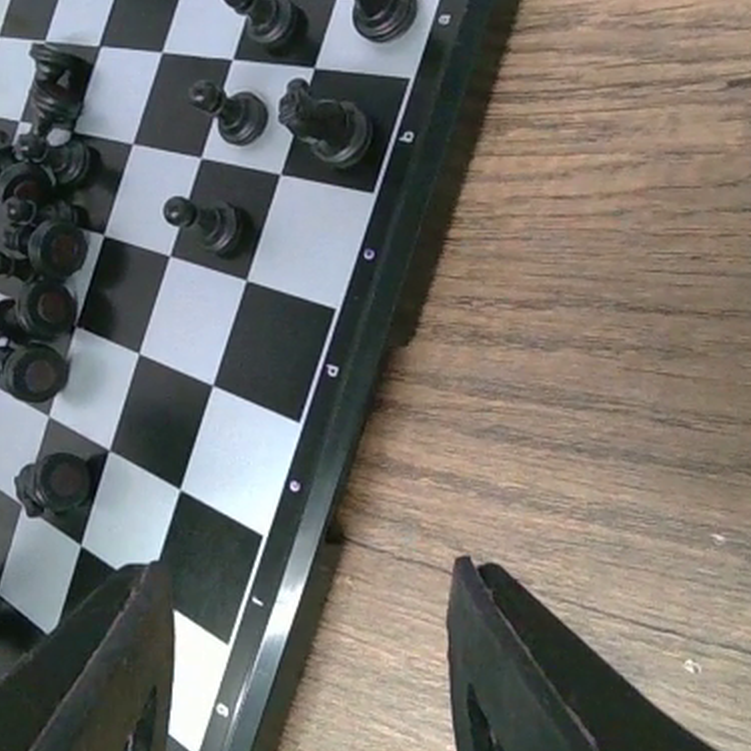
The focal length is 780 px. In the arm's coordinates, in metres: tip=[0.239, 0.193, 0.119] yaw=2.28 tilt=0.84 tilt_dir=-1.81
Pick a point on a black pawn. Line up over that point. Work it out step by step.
Black pawn: pixel (241, 113)
Where the gripper would land: (559, 557)
Gap right in the picture ≈ -0.074 m
Gap up in the picture ≈ 0.120 m
Picture right, in the arm's axes = (cos(yaw), sin(yaw)) = (cos(2.28), sin(2.28)) = (-0.651, 0.759)
Picture up, in the arm's axes = (-sin(yaw), cos(yaw)) = (-0.759, -0.651)
Move = gap right * picture right + gap up * picture up = -0.074 * (-0.651, 0.759) + 0.120 * (-0.759, -0.651) = (-0.043, -0.134) m
New position = tip + move = (0.239, 0.193) + (-0.043, -0.134) = (0.196, 0.059) m
Distance to move = sqrt((-0.043)^2 + (-0.134)^2) = 0.141 m
Lined up already (within 0.02 m)? 0.141 >= 0.02, so no
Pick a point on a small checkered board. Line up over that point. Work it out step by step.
Small checkered board: pixel (223, 373)
Where the gripper would land: (559, 557)
Gap right in the picture ≈ -0.087 m
Gap up in the picture ≈ 0.048 m
Picture right, in the arm's axes = (cos(yaw), sin(yaw)) = (cos(2.28), sin(2.28)) = (-0.651, 0.759)
Picture up, in the arm's axes = (-sin(yaw), cos(yaw)) = (-0.759, -0.651)
Move = gap right * picture right + gap up * picture up = -0.087 * (-0.651, 0.759) + 0.048 * (-0.759, -0.651) = (0.020, -0.097) m
New position = tip + move = (0.239, 0.193) + (0.020, -0.097) = (0.259, 0.096) m
Distance to move = sqrt(0.020^2 + (-0.097)^2) = 0.099 m
Lined up already (within 0.02 m)? 0.099 >= 0.02, so no
